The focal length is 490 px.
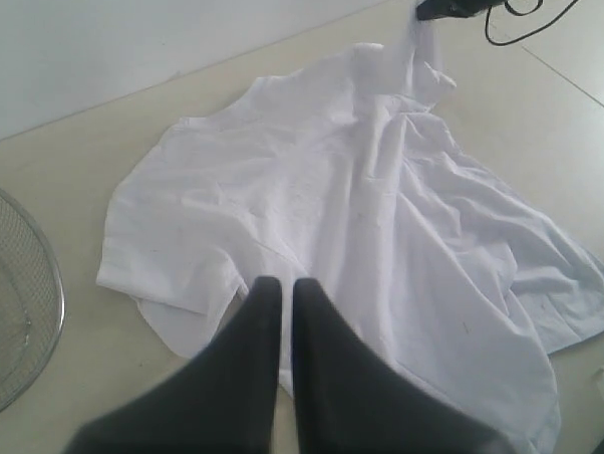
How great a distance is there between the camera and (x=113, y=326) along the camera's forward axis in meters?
0.541

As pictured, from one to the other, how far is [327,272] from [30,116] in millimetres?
436

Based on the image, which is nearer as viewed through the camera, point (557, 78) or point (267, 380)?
point (267, 380)

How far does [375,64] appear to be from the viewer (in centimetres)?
76.3

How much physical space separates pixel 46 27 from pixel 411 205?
50.2cm

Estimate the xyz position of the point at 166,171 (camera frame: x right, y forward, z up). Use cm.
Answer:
(-17.8, 64.2, 7.3)

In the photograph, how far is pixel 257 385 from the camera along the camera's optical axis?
0.069 m

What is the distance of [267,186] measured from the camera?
658mm

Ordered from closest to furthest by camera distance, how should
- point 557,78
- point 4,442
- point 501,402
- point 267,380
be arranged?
point 267,380
point 4,442
point 501,402
point 557,78

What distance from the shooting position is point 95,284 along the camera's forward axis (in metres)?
0.561

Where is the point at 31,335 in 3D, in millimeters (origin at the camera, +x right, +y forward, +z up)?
(-277, 514, -111)

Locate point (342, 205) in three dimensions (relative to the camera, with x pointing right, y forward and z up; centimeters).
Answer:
(5.5, 66.2, 2.9)

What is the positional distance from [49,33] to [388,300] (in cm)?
50.9

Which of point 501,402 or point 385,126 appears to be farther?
point 385,126

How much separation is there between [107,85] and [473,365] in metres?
0.588

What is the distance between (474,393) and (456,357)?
41 millimetres

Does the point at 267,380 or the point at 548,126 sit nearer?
the point at 267,380

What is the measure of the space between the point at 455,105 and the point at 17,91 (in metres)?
0.646

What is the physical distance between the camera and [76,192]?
2.035 ft

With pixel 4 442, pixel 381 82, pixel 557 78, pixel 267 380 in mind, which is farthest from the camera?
pixel 557 78

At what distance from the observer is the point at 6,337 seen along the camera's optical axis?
0.513m

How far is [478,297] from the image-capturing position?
0.607m

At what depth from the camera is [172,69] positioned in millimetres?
726
